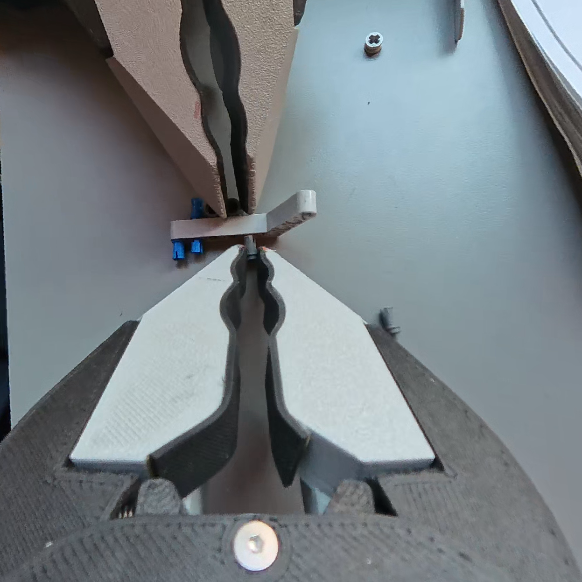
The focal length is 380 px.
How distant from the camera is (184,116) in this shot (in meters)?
0.12

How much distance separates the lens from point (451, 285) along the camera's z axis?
5.74 inches

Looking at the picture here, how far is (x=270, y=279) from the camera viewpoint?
0.11 metres

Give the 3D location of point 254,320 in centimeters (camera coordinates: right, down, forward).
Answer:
(-1.6, 1.2, 15.0)

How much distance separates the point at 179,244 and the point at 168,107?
0.180 ft

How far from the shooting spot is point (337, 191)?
15.7cm

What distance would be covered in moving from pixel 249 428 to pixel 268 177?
0.10m

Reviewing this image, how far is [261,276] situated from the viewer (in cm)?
12.9

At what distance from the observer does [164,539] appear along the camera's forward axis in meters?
0.05

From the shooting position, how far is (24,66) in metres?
0.19

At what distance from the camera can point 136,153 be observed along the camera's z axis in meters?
0.17

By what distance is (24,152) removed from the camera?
17.6 centimetres

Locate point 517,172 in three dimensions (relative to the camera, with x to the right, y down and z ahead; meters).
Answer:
(0.084, -0.045, 0.151)

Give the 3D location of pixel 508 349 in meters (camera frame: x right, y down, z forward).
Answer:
(0.075, 0.020, 0.140)

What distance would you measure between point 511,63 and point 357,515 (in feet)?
0.59
